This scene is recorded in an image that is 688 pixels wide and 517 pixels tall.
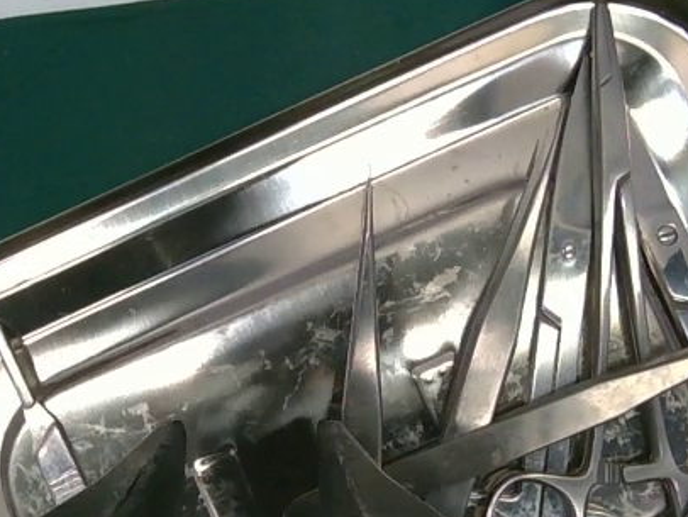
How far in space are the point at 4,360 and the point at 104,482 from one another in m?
0.084

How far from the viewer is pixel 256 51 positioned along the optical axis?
0.582ft

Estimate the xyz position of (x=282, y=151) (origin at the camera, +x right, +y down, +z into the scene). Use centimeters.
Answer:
(-1.6, -2.7, 17.0)

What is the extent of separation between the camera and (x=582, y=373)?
6.42 inches

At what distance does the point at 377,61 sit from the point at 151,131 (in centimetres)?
6.1

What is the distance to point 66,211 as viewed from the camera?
17.1cm

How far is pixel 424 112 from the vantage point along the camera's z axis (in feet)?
0.562

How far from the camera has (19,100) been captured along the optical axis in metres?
0.176

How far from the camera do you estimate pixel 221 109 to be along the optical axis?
6.90 inches

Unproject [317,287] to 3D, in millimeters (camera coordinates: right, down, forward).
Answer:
(-7, 7, 166)

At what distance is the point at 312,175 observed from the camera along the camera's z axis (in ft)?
0.558

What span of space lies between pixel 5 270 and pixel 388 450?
10.8cm

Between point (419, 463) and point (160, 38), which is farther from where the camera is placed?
point (160, 38)

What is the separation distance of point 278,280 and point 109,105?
0.066 meters

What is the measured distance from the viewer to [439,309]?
6.50 inches

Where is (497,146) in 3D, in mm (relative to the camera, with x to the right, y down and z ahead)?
(38, -27, 171)

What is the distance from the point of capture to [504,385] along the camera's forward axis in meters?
0.161

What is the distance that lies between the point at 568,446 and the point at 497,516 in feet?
0.078

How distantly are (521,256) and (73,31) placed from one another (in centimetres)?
13.2
